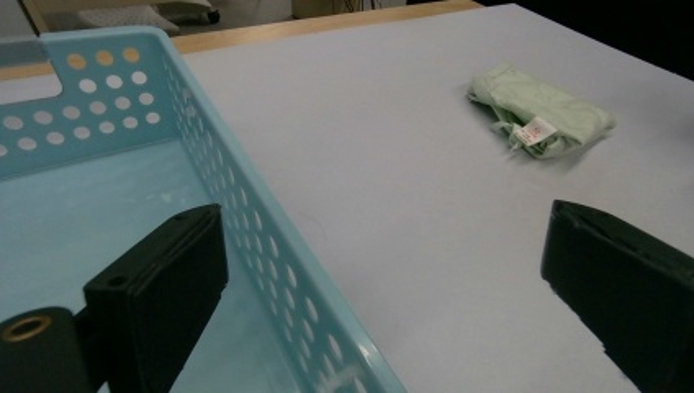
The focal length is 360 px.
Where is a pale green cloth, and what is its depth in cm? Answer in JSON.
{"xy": [521, 99], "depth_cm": 33.4}
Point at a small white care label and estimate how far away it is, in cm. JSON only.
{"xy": [539, 128], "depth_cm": 30.1}
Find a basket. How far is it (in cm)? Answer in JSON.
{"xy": [121, 151], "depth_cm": 25.8}
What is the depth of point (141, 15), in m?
1.513
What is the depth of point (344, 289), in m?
0.205
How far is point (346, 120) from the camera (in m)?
0.321
